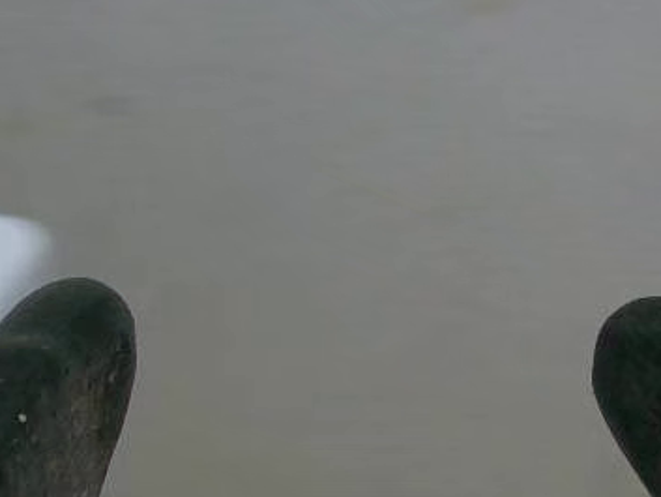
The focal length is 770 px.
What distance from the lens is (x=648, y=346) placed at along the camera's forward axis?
0.092 meters

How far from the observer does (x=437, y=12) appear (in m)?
0.485

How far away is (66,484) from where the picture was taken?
0.077 metres

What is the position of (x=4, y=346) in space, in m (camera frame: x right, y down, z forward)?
(-0.033, 0.010, 0.076)

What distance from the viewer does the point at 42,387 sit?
71mm

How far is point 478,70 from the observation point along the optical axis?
50.5 centimetres

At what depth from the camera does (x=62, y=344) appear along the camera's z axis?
0.259 feet

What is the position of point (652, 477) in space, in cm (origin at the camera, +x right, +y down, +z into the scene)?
(3.7, 2.7, 8.9)

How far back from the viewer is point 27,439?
0.066 meters

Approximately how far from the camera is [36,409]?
0.069 m

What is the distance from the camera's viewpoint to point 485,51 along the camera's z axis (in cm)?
49.8
